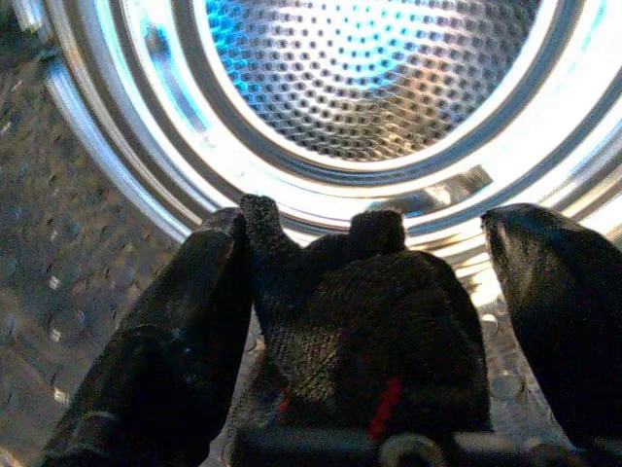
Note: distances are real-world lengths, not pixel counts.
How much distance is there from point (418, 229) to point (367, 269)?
350mm

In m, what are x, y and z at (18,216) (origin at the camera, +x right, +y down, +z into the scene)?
(-0.248, -0.011, 0.332)

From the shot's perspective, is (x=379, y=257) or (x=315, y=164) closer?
(x=379, y=257)

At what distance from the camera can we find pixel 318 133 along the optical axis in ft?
1.436

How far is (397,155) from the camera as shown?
1.406 ft

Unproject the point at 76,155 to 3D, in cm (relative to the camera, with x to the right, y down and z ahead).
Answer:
(-23.0, -7.2, 38.3)

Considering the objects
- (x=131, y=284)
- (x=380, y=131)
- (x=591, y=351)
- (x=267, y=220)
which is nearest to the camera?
(x=591, y=351)

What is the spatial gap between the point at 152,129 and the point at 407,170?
0.278m

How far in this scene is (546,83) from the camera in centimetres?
36.6

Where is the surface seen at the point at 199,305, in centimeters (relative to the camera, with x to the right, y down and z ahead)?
(-1.8, 1.2, 6.2)

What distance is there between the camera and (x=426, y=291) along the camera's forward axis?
71 millimetres

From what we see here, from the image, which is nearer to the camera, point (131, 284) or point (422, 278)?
point (422, 278)

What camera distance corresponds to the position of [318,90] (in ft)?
1.388

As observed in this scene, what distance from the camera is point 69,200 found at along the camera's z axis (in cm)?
36.5

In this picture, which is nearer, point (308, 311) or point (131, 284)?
point (308, 311)

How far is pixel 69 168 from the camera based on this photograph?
375 mm

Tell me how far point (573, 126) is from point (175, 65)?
39.8 cm

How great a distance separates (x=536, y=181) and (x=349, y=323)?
384 millimetres

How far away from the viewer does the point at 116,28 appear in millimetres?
381

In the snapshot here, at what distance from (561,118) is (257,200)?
0.381 m

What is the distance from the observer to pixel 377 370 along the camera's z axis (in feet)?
0.212

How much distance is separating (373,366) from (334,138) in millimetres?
391

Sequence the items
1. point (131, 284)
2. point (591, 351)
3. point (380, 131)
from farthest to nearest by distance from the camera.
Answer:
point (380, 131) → point (131, 284) → point (591, 351)
